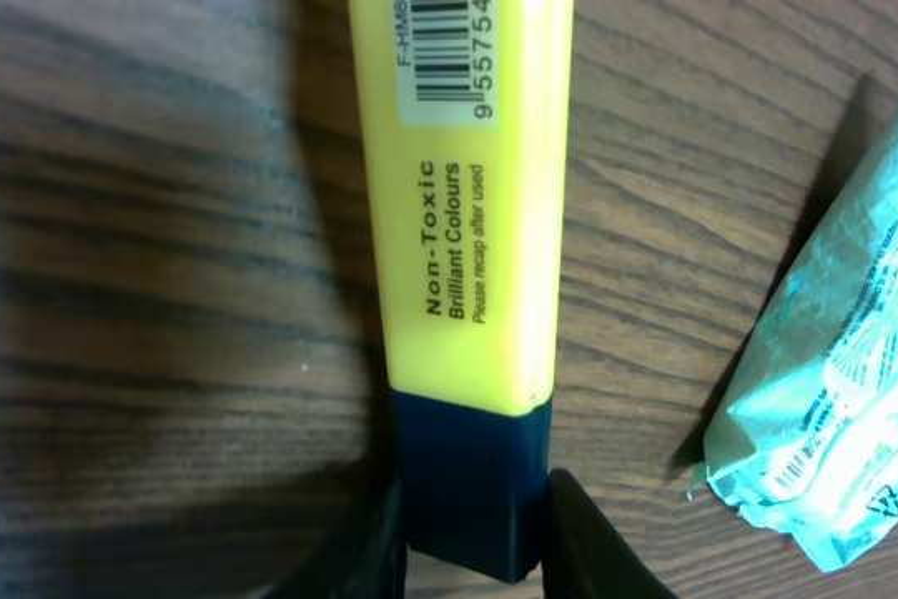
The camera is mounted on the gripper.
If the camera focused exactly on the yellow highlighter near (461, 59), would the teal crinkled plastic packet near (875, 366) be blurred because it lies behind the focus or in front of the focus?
behind the focus

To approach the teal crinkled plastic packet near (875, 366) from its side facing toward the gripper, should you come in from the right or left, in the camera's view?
left

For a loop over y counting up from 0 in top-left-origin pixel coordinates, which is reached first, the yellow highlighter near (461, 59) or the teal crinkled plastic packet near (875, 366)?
the yellow highlighter

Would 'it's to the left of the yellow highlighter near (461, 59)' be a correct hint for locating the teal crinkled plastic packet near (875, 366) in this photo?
no

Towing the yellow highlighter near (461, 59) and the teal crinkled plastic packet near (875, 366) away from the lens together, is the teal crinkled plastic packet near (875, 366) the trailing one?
no

